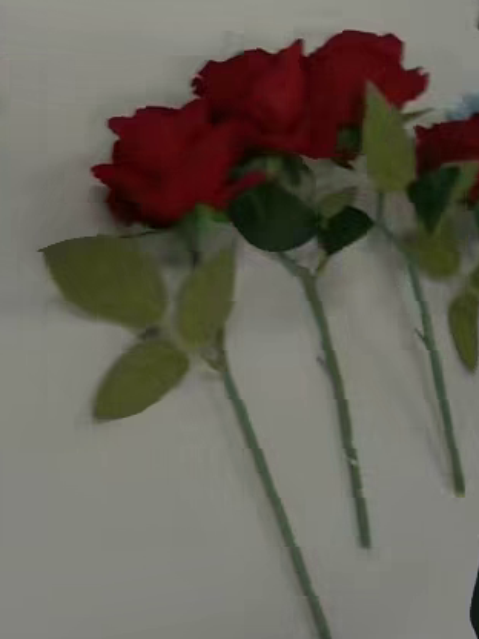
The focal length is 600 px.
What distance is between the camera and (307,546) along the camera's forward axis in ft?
1.176

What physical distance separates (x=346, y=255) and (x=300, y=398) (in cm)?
10.6

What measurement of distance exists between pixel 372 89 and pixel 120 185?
169 mm

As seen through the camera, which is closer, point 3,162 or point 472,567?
point 3,162

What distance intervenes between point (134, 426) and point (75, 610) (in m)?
0.087

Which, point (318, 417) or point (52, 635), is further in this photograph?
point (318, 417)

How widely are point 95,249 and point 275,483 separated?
0.552 ft

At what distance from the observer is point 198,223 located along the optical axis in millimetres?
305

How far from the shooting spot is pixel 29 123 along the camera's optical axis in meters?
0.317

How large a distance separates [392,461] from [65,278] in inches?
9.43

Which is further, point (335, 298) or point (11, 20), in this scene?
point (335, 298)

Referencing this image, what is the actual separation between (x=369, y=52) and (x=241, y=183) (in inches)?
4.98

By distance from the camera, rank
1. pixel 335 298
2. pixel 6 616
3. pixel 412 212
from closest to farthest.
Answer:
pixel 6 616 < pixel 335 298 < pixel 412 212

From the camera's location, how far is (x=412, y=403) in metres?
0.418

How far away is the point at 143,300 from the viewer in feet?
1.013

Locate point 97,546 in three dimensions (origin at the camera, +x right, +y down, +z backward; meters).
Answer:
(-0.068, 0.108, -0.299)

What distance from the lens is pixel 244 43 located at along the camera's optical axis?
0.405m

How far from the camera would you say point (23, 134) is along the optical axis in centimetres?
31.4

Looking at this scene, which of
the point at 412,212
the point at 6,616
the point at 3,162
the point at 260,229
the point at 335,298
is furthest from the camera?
the point at 412,212

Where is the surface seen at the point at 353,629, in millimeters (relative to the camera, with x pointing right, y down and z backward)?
(65, 175, -364)

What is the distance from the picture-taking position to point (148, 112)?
0.967 feet

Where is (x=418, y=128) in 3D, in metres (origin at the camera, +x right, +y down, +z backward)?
(0.138, -0.148, -0.457)

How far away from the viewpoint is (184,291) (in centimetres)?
31.8
